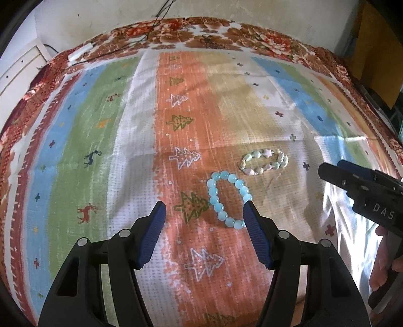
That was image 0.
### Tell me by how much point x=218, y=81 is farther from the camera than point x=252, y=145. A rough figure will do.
9 centimeters.

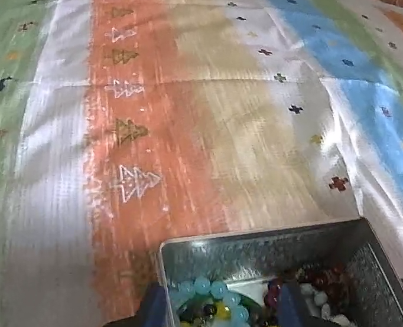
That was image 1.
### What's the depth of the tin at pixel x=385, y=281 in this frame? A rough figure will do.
20 centimeters.

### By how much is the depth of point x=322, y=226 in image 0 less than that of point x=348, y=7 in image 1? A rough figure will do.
56 centimeters.

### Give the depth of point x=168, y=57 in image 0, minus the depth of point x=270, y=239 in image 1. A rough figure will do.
16 centimeters.

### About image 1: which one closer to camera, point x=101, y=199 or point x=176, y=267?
Point x=176, y=267.

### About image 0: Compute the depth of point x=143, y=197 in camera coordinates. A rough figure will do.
17 centimeters.

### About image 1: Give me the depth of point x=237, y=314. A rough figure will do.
22 centimeters.

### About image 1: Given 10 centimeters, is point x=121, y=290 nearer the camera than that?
No.

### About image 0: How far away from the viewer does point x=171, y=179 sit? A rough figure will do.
19 centimeters.

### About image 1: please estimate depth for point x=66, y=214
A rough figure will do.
27 centimeters.

